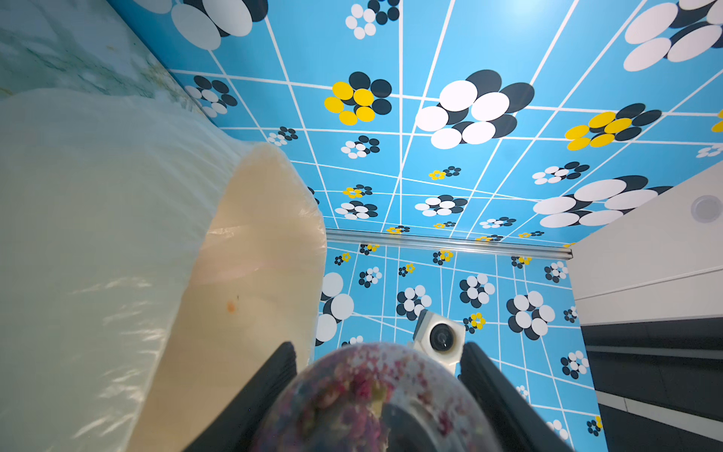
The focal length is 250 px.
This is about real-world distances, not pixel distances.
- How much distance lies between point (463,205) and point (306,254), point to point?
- about 50 cm
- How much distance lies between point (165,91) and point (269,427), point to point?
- about 47 cm
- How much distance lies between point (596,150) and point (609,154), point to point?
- about 3 cm
